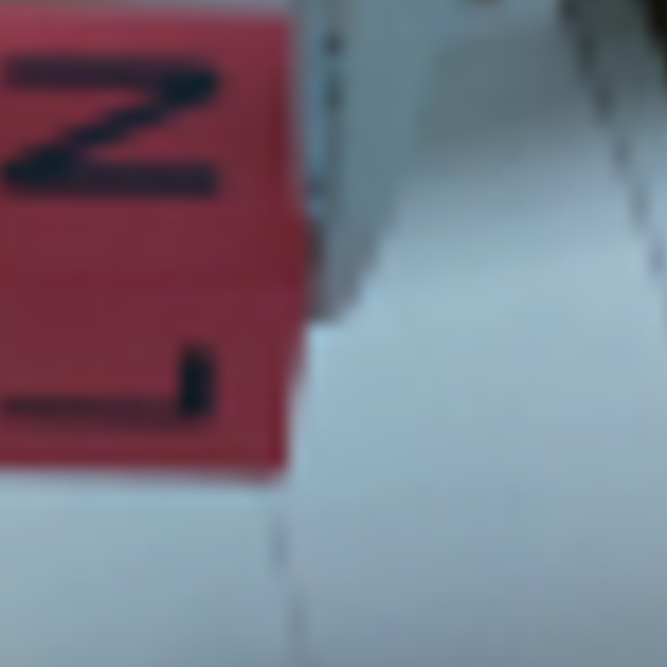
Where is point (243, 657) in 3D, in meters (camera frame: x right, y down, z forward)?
(-0.014, 0.051, 0.300)

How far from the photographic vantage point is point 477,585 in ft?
1.00

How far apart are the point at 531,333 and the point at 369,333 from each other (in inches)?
1.07

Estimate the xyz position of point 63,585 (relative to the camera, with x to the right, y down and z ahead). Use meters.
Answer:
(-0.043, 0.040, 0.304)

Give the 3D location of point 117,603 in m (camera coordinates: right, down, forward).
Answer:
(-0.034, 0.043, 0.303)

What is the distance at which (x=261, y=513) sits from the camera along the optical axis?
31.0 centimetres

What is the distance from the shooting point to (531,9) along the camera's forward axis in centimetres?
33.8

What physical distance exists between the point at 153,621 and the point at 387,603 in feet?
0.12

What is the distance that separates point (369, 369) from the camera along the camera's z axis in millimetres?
320

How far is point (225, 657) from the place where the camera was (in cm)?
30.0

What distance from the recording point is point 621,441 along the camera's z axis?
12.43 inches

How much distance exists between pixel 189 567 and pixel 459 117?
0.312ft

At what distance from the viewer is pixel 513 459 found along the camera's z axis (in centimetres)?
31.4

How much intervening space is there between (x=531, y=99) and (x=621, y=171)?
0.02 m

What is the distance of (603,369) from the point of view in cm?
32.1

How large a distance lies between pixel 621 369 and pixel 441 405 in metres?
0.03

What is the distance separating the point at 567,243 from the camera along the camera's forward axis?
0.33m
